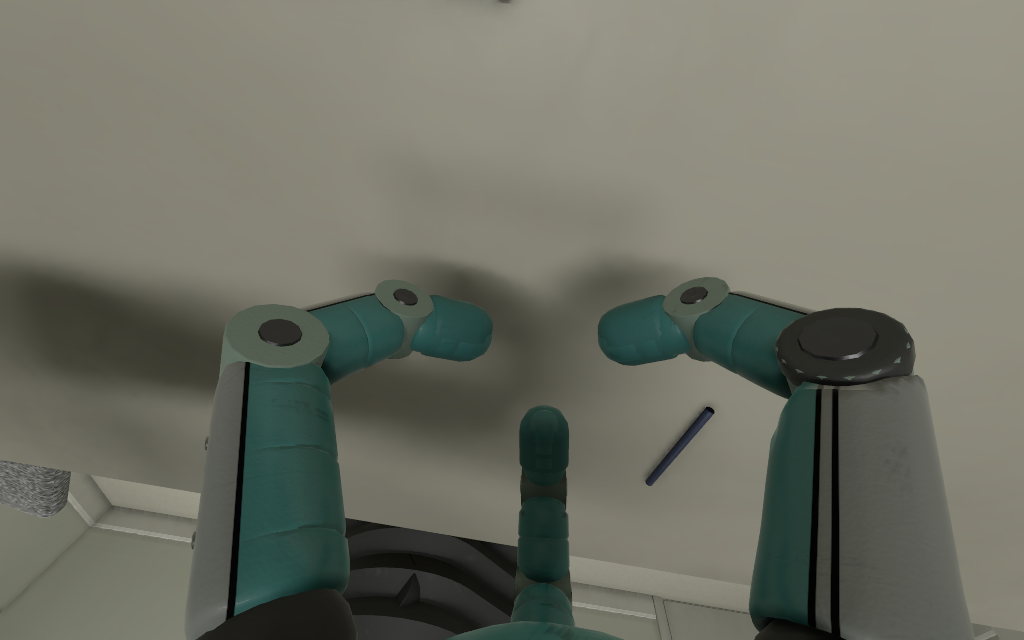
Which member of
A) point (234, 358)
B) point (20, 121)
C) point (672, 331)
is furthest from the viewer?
point (20, 121)

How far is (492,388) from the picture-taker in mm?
221

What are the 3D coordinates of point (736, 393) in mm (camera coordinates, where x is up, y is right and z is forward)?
(-41, 126, 209)

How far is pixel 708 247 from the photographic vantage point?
0.545 feet

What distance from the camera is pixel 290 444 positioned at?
0.187ft

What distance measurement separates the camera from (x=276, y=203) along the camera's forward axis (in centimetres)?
17.0

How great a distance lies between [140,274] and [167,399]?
99 mm

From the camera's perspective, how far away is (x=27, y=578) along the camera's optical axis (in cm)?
153.8

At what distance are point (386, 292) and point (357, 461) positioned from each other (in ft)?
0.712

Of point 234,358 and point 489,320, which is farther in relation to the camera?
point 489,320

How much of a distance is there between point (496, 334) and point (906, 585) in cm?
16.9

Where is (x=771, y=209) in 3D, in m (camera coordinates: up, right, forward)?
(0.046, 0.109, 0.156)

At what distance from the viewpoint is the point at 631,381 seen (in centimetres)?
21.0

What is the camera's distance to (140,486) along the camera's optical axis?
67.70 inches

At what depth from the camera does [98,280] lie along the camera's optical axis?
0.659ft

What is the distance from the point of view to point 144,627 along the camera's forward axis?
1.499 m

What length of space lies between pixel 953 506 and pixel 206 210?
0.475m

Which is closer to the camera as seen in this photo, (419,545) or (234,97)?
(234,97)

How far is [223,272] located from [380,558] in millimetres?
308

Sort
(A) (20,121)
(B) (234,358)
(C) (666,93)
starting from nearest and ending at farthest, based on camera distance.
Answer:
(B) (234,358) → (C) (666,93) → (A) (20,121)

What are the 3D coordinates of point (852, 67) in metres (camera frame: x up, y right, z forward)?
(0.088, 0.118, 0.129)

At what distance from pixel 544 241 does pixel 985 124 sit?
164 millimetres

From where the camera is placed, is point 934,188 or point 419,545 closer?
point 934,188
